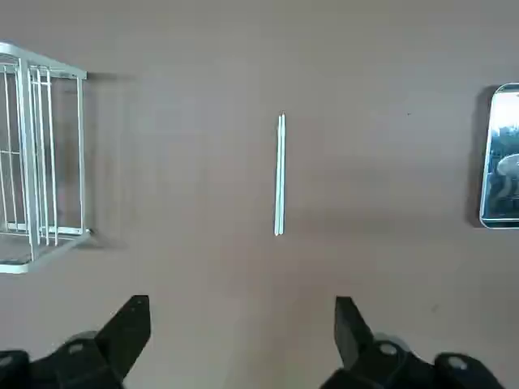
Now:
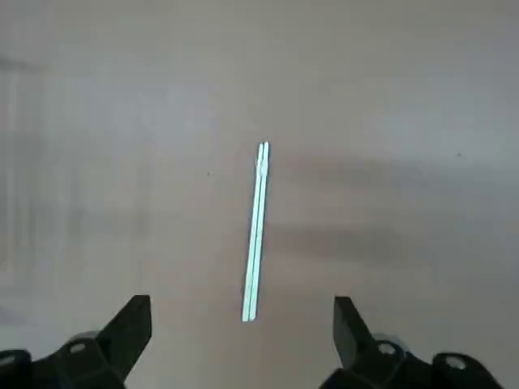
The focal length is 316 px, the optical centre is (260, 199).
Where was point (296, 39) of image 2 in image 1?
[298, 47]
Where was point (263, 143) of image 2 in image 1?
[281, 115]
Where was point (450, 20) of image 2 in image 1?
[395, 27]
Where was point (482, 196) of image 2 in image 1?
[427, 139]
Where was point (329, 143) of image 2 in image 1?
[324, 112]
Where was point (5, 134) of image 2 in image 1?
[116, 122]
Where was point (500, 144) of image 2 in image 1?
[435, 104]
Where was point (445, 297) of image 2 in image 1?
[408, 208]
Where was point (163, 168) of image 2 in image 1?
[218, 136]
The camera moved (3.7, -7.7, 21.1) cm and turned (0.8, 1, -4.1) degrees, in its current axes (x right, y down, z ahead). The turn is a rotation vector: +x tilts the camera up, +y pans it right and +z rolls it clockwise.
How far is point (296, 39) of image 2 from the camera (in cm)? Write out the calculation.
In image 1: (298, 47)
Lens distortion: small
Corrected for the turn = (298, 47) rotated by (-0.8, -1, 4.1) degrees = (303, 56)
Shift in y = 56 - 39 = 17 px
Pixels from centre = 56 - 199 = -143 px
Depth = (focal length * move down - pixels from centre * move ahead) / shift = (316 * (-7.7) - (-143) * 21.1) / 17 = (-2433.2 - (-3017.3)) / 17 = 584.1 / 17 = 34.4 cm
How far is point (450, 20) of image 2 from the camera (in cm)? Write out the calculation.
In image 1: (395, 27)
Lens distortion: small
Corrected for the turn = (395, 27) rotated by (-0.8, -1, 4.1) degrees = (399, 44)
Shift in x = 399 - 450 = -51 px
Pixels from centre = 399 - 260 = 139 px
Depth = (focal length * move right - pixels from centre * move ahead) / shift = (316 * 3.7 - 139 * 21.1) / (-51) = (1169.2 - 2932.9) / (-51) = -1763.7 / (-51) = 34.6 cm
